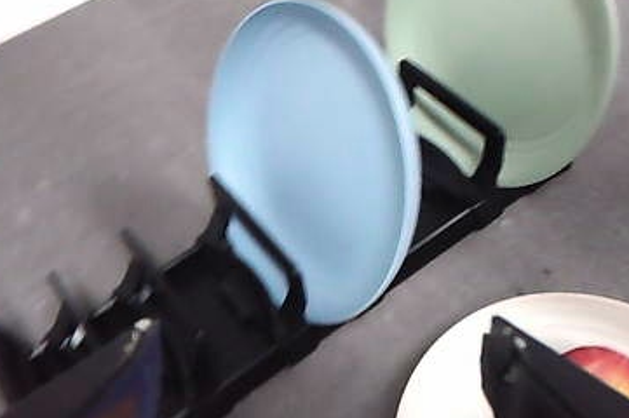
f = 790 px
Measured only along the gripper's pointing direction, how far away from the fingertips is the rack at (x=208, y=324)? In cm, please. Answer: 35.1cm.
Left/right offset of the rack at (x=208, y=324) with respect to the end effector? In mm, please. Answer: Left by 78mm.
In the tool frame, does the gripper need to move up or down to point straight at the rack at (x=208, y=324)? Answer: Down.
